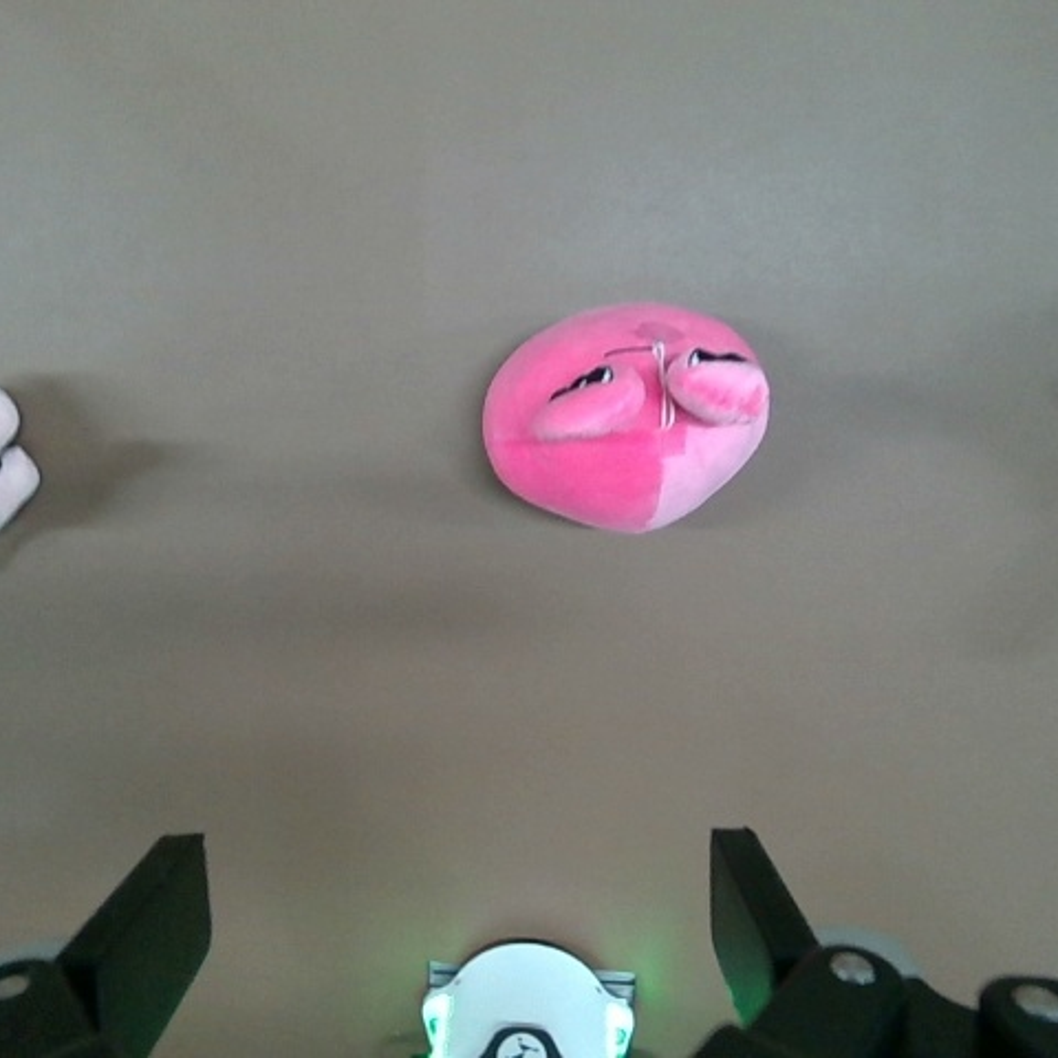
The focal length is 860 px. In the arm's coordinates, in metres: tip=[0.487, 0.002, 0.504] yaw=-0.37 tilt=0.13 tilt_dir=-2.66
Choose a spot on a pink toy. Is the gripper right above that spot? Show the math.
Pink toy: pixel (627, 413)
Where the gripper would land: (546, 492)
Gap right in the image: about 0.047 m
Gap up in the image: about 0.057 m
Image right, in the arm's axes = (cos(yaw), sin(yaw)) = (cos(-0.37), sin(-0.37)) = (0.932, -0.362)
Image up, in the arm's axes = (-sin(yaw), cos(yaw)) = (0.362, 0.932)
Move = gap right * image right + gap up * image up = 0.047 * (0.932, -0.362) + 0.057 * (0.362, 0.932) = (0.064, 0.036) m
Target = tip + move = (0.487, 0.002) + (0.064, 0.036) = (0.551, 0.038) m
Distance to move = sqrt(0.064^2 + 0.036^2) = 0.073 m
Lined up (within 0.02 m)? 0.073 >= 0.02, so no
